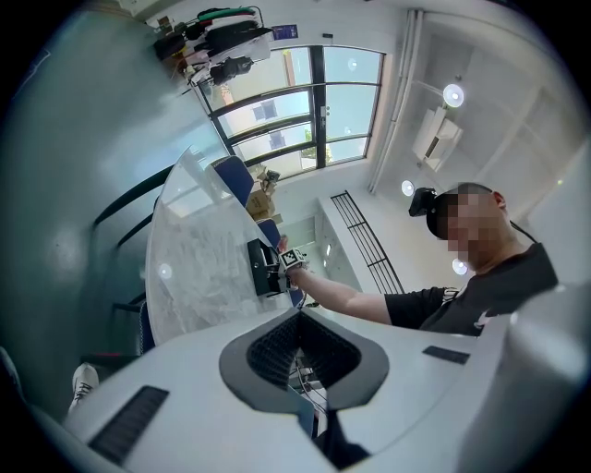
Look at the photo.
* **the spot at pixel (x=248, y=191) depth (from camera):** 0.77 meters.
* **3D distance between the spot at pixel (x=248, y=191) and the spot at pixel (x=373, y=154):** 5.25 meters.
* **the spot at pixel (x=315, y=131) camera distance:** 3.35 meters.
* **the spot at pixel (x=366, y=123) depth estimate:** 3.35 meters.
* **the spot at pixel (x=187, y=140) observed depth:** 1.72 meters.
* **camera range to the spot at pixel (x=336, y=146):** 3.95 meters.
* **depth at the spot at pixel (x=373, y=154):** 4.16 meters.
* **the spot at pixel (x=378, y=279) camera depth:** 3.95 meters.
